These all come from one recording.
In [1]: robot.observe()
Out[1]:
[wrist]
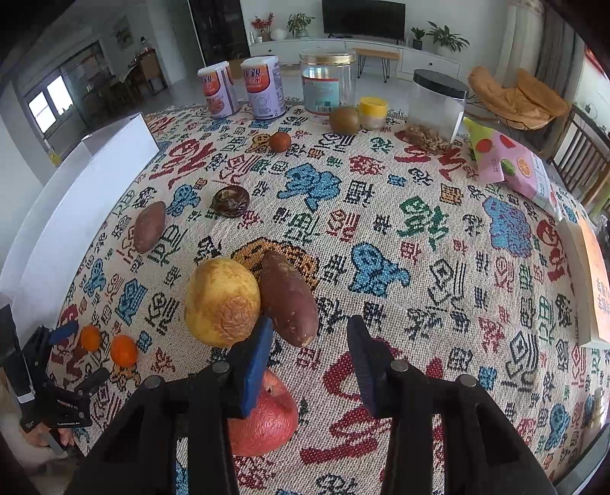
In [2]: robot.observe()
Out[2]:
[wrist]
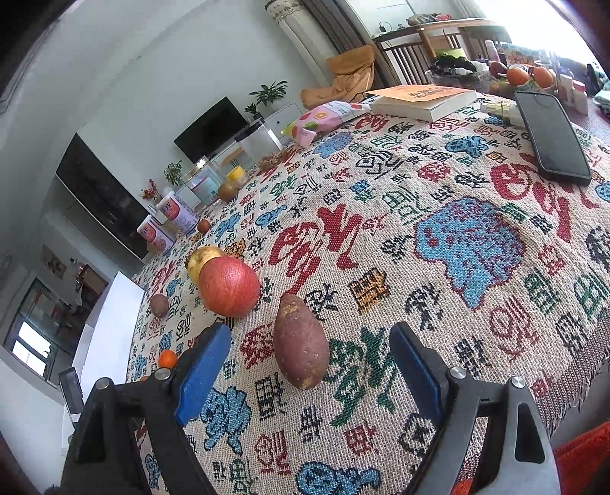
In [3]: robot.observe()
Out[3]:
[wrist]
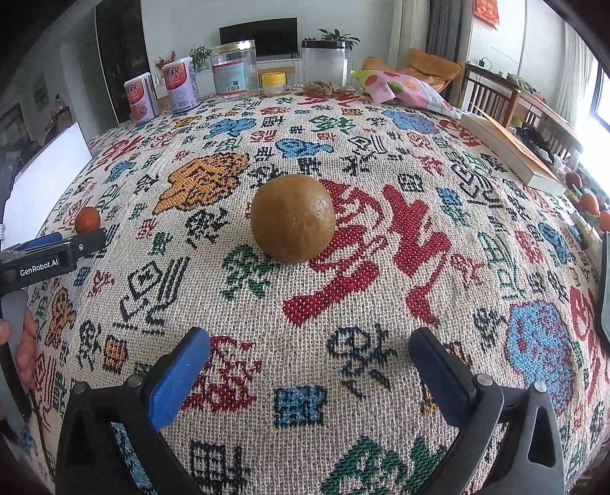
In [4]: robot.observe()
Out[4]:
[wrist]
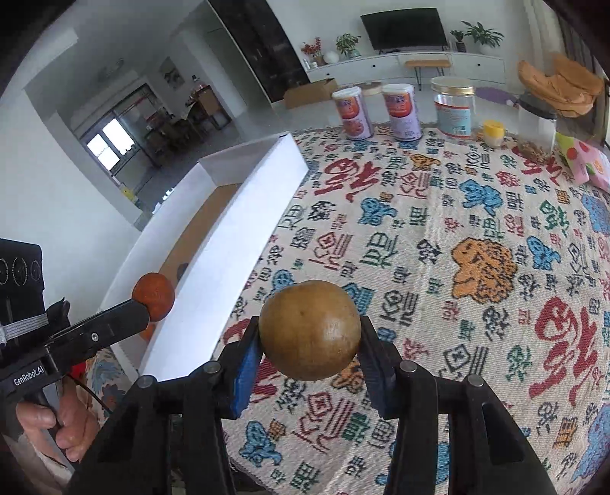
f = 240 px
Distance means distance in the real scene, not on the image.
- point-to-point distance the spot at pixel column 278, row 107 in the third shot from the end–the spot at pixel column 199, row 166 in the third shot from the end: 248.0cm
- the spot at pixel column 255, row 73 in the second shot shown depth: 206.8cm
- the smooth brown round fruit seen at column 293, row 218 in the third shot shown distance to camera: 11.1cm
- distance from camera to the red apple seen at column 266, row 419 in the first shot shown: 10.4cm
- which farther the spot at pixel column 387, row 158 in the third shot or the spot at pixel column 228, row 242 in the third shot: The spot at pixel column 387, row 158 in the third shot
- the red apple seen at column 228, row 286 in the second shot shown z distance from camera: 21.2cm
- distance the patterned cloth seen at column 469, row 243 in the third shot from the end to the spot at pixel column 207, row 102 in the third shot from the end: 307.8cm
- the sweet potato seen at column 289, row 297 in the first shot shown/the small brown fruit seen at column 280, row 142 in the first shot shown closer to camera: The sweet potato
